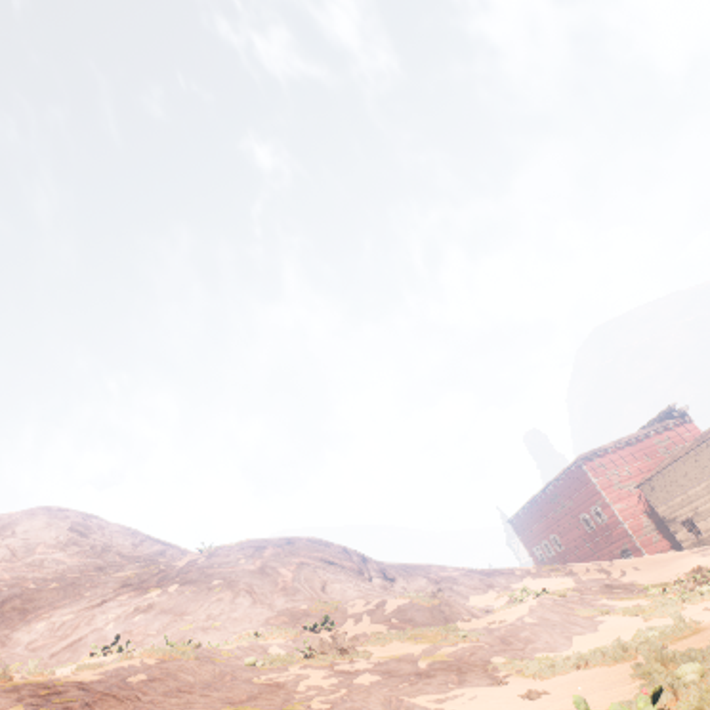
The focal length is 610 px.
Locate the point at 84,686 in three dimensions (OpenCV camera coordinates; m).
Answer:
(-4.69, 5.82, 9.46)

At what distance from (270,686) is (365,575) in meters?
21.0

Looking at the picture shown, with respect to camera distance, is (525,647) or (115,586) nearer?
(525,647)

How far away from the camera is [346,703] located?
403 inches

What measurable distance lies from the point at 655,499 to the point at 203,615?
4346 centimetres

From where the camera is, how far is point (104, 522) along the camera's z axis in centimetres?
4141

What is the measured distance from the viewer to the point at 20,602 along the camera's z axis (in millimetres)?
22902

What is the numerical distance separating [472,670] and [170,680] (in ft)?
20.8

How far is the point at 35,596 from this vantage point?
23.5 m

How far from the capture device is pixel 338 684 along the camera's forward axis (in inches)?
448

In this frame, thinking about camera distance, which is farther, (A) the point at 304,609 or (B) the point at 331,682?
(A) the point at 304,609

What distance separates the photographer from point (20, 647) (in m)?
19.0

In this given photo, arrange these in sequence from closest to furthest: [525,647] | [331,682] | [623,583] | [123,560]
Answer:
[331,682] → [525,647] → [623,583] → [123,560]

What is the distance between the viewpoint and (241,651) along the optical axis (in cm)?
1464

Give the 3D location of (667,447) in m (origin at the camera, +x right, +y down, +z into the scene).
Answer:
(26.61, 8.86, 58.09)

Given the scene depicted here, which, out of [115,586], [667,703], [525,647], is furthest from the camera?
[115,586]

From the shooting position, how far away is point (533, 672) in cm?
1253

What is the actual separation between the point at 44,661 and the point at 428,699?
1406 cm

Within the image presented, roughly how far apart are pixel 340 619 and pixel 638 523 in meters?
41.2

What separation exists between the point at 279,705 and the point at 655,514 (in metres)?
51.6

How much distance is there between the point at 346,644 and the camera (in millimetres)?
14489

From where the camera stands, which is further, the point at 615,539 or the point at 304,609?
the point at 615,539

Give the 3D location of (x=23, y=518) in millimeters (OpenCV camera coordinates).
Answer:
(-23260, 11658, 38703)
